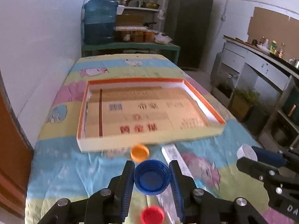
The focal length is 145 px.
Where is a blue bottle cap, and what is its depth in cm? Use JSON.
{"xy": [152, 177], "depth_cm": 11.1}
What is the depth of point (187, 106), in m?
0.366
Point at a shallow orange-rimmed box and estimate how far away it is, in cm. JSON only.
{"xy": [149, 138], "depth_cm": 24.5}
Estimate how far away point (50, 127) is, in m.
0.255
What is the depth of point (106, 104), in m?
0.321
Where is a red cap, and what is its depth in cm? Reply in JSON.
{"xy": [152, 216], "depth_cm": 16.1}
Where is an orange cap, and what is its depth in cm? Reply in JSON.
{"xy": [139, 152], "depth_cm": 23.6}
